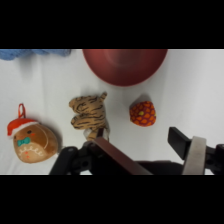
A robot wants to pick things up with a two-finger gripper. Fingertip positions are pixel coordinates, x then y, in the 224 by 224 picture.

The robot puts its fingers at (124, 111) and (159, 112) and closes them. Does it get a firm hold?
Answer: Yes

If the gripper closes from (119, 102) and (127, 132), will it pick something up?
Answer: No

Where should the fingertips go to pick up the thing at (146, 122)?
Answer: [[128, 123], [155, 100]]

